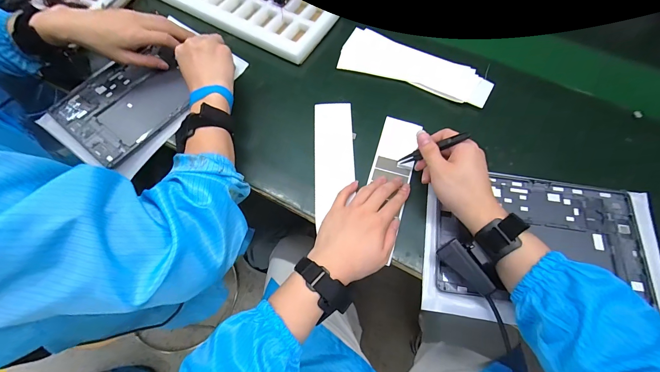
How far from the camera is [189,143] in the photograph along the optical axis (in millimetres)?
386

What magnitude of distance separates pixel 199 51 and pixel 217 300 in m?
0.464

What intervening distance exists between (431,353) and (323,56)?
0.551 m

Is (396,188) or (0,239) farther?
(396,188)

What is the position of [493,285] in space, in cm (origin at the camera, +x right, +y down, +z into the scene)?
(18.3, 11.1, 34.3)

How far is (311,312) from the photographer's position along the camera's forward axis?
1.096 ft

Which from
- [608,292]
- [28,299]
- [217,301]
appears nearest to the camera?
[28,299]

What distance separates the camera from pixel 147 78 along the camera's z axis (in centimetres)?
51.9

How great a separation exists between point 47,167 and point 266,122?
0.917 ft

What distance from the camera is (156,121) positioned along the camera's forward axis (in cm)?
48.0

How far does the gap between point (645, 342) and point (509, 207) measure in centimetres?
19.8

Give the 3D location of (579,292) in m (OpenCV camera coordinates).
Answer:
(0.226, 0.096, 0.277)

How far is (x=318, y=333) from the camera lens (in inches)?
20.10

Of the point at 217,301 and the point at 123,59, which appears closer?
the point at 123,59

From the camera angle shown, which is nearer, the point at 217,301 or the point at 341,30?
the point at 341,30

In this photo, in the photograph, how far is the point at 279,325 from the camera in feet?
1.053

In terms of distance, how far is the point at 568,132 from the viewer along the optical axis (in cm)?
49.7

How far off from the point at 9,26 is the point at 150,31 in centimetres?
18.4

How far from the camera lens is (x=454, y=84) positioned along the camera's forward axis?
49.6 cm

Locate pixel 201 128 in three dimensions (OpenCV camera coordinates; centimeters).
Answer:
(-16.1, -7.2, 38.5)

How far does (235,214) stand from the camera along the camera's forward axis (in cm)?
35.2

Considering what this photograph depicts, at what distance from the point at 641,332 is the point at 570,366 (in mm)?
63

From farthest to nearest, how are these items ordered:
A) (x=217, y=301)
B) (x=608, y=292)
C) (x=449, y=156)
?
(x=217, y=301) > (x=449, y=156) > (x=608, y=292)
